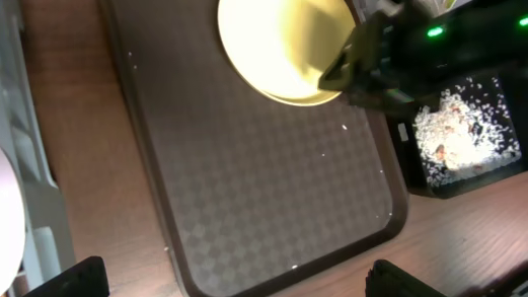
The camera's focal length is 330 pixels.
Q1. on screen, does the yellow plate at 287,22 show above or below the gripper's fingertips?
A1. above

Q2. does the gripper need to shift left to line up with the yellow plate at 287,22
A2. no

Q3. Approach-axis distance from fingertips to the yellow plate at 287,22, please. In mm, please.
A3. 364 millimeters

